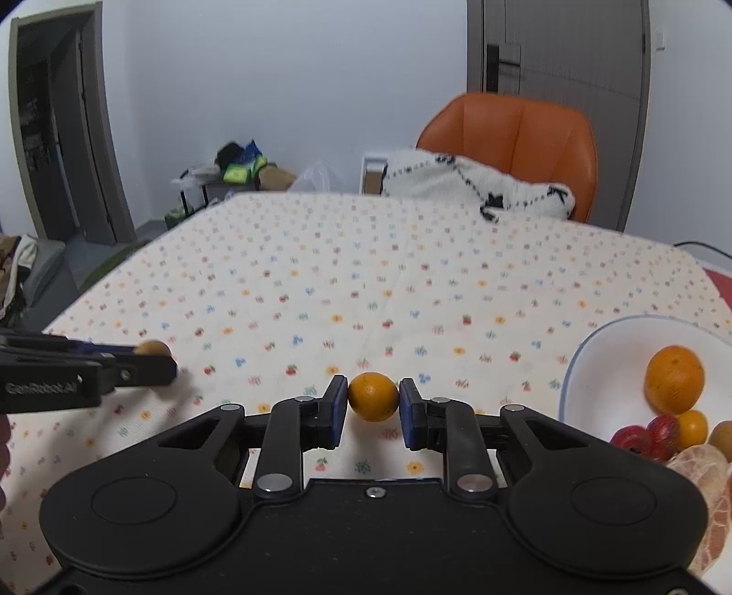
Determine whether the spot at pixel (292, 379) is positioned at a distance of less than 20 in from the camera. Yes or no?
yes
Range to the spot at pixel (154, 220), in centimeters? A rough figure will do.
~229 cm
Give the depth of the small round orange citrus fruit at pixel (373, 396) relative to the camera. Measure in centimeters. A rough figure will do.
~13 cm
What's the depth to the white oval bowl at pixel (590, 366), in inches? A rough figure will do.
~6 in
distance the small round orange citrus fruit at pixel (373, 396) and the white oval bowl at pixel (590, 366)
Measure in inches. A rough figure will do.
~5 in
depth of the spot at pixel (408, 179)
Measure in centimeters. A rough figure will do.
~78 cm
